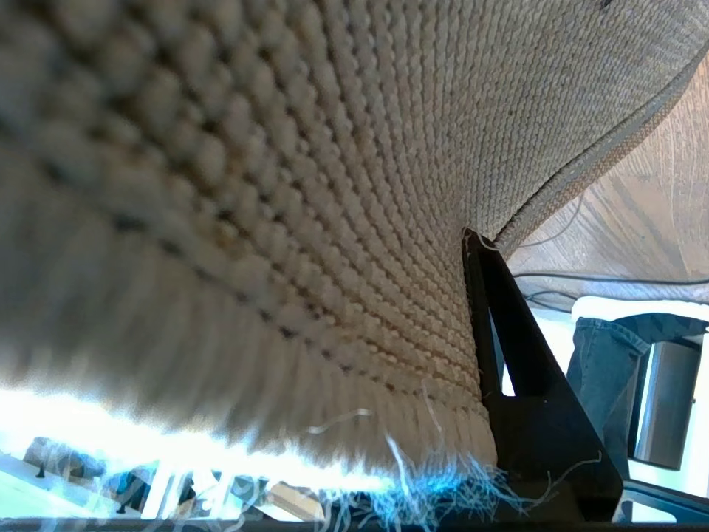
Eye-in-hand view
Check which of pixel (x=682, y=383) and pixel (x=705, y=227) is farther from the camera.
pixel (x=682, y=383)
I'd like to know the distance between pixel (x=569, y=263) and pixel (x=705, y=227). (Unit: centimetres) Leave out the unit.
28.4
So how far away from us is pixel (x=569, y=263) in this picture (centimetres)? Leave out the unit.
83.0
